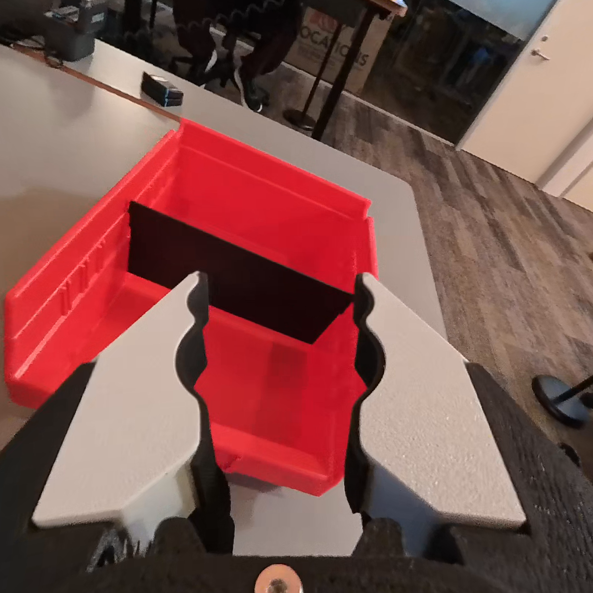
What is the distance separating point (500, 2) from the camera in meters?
3.325

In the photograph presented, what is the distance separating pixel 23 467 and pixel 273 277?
10.85 inches

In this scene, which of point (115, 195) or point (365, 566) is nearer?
point (365, 566)

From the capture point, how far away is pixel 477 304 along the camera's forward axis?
2.046 meters

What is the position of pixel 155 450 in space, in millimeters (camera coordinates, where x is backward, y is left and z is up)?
(-71, 25, -28)

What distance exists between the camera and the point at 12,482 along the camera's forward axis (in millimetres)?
64

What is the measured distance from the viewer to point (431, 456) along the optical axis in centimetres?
7.1

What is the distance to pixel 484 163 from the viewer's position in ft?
13.275

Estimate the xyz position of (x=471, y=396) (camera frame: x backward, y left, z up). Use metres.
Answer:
(-0.084, -0.036, -0.021)

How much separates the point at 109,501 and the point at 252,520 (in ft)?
0.766

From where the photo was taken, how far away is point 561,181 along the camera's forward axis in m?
4.094

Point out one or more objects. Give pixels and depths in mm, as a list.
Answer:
- red bin (259,205): 448 mm

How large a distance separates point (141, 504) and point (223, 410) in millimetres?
254

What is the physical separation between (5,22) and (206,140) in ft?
1.596

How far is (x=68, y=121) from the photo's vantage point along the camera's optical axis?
1.667ft

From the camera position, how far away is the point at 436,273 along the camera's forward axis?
212.4 centimetres
